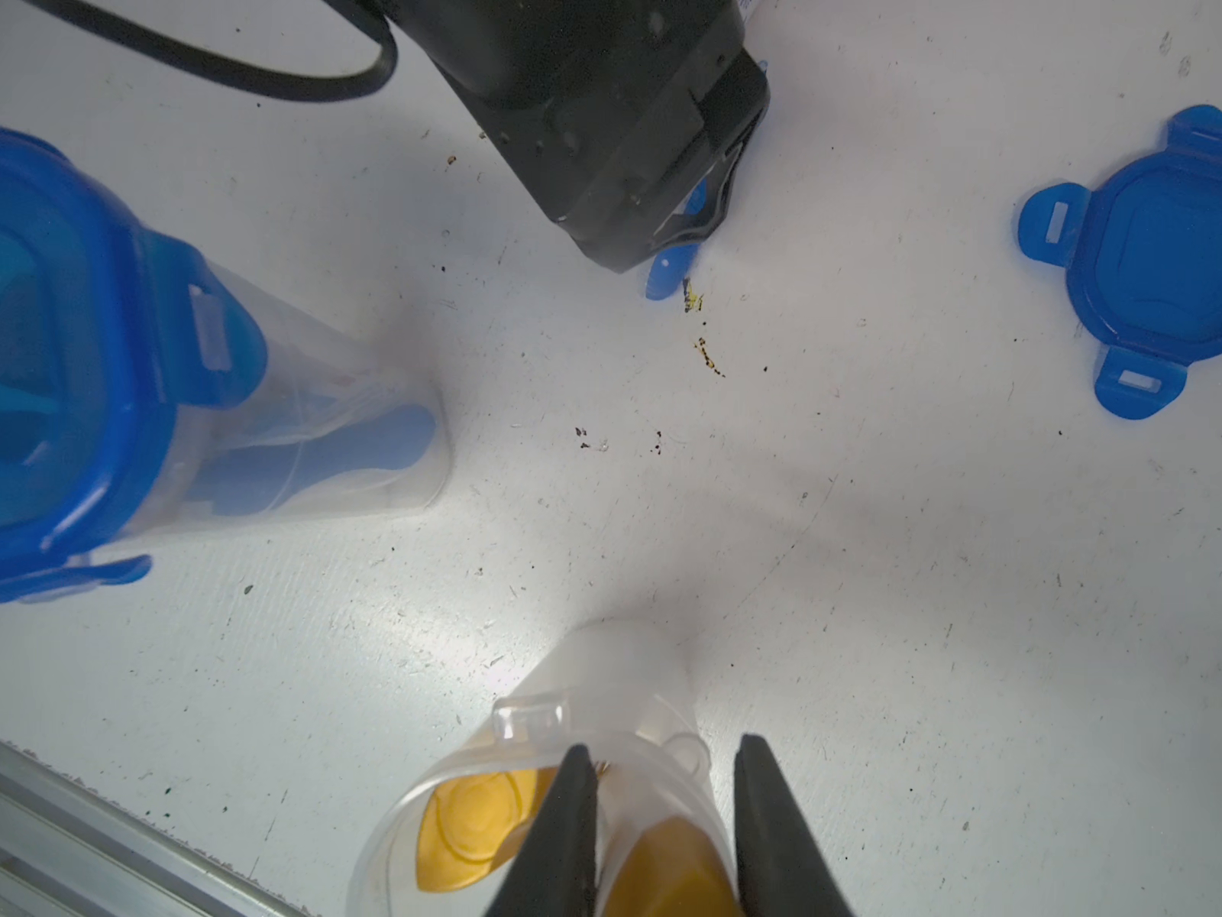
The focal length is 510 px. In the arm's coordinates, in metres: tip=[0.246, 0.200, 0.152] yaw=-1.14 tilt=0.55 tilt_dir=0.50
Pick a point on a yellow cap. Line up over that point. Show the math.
Yellow cap: pixel (659, 865)
Where the gripper would land: (643, 773)
Offset right in the image ≈ 0.004 m
Offset up in the image ≈ -0.004 m
Image right, in the arm's axes = (cos(yaw), sin(yaw)) = (cos(-1.14), sin(-1.14)) = (0.418, -0.909)
Image up, in the arm's axes = (-sin(yaw), cos(yaw)) = (0.909, 0.418)
Move = offset right × image right + offset up × image up = 0.004 × (0.418, -0.909) + (-0.004) × (0.909, 0.418) = (-0.002, -0.005) m
New position = tip + move = (0.246, 0.200) + (-0.002, -0.005) = (0.244, 0.195) m
Length of the move = √((-0.002)² + (-0.005)²) = 0.005 m
Lined up already (within 0.02 m)? 0.005 < 0.02, so yes
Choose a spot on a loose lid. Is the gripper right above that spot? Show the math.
Loose lid: pixel (1176, 254)
Where the gripper would land: (643, 773)
Offset right in the image ≈ 0.223 m
Offset up in the image ≈ 0.154 m
Image right, in the arm's axes = (cos(yaw), sin(yaw)) = (cos(-1.14), sin(-1.14)) = (0.418, -0.909)
Image up, in the arm's axes = (-sin(yaw), cos(yaw)) = (0.909, 0.418)
Move = offset right × image right + offset up × image up = 0.223 × (0.418, -0.909) + 0.154 × (0.909, 0.418) = (0.233, -0.138) m
New position = tip + move = (0.246, 0.200) + (0.233, -0.138) = (0.479, 0.062) m
Length of the move = √(0.233² + (-0.138)²) = 0.271 m
Lined up (within 0.02 m)? 0.271 ≥ 0.02, so no
